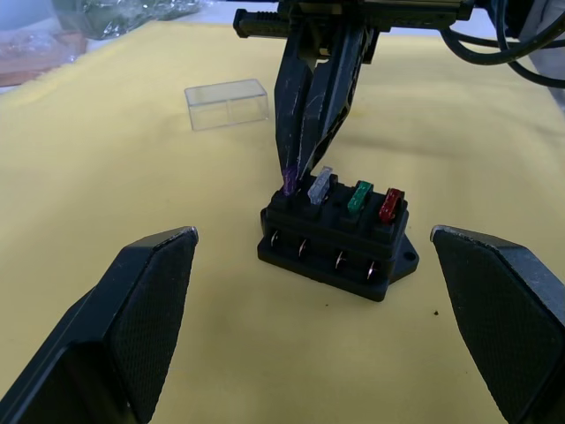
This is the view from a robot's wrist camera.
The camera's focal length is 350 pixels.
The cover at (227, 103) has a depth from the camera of 30.5 cm.
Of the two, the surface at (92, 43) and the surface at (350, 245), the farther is the surface at (92, 43).
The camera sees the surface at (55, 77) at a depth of 41.2 cm.
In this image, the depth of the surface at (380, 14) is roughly 15.3 cm.
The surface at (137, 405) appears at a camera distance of 6.6 cm.
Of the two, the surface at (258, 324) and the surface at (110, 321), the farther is the surface at (258, 324).
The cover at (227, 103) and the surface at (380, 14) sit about 17.7 cm from each other.
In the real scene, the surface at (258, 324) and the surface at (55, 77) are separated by 42.0 cm, point to point.
